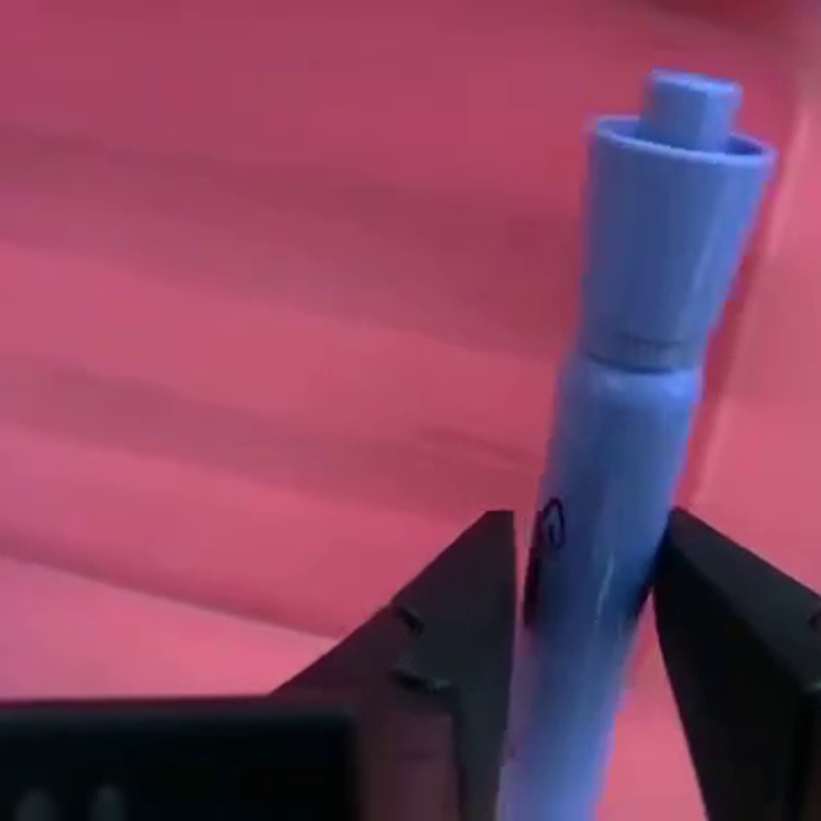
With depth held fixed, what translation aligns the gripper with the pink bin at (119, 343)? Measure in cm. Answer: 10.6 centimetres to the left, then 0.9 centimetres up.
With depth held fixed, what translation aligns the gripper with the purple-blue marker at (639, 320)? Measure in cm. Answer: 0.3 centimetres to the right, then 3.6 centimetres up.
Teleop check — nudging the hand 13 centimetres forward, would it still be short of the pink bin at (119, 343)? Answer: No.
